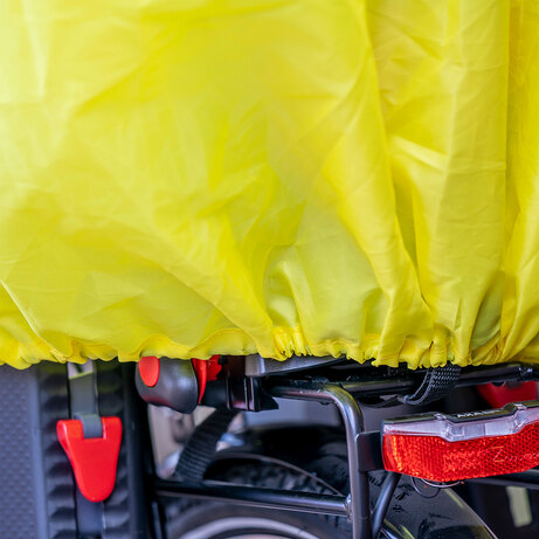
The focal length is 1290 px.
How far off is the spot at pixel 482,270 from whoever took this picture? Depth: 0.649 m.
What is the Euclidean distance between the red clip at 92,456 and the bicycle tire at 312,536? Best guess: 0.148 m.
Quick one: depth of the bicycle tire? I'd estimate 0.820 m.
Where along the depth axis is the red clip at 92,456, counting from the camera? Roughly 0.781 m from the viewpoint.
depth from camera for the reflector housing 0.646 m, roughly.
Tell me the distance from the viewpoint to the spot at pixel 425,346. Roughly 0.674 m.
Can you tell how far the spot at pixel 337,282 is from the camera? It's about 0.658 m away.
